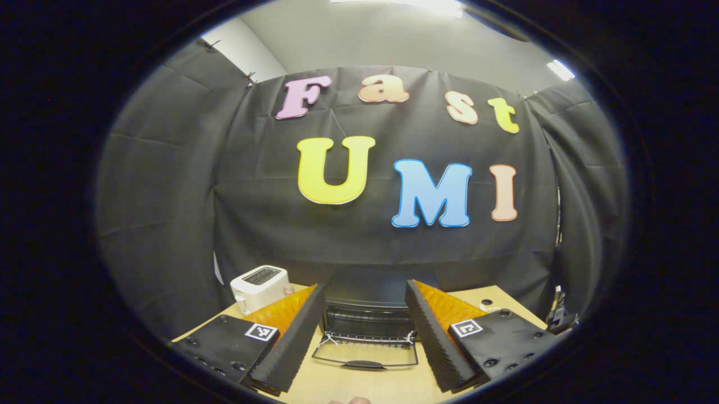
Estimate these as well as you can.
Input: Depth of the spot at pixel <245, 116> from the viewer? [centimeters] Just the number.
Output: 77.4
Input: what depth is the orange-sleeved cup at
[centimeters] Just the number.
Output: orange-sleeved cup not found
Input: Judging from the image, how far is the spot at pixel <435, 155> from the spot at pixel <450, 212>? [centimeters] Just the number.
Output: 29.6
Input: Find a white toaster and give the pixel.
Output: <259, 285>
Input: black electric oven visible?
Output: yes
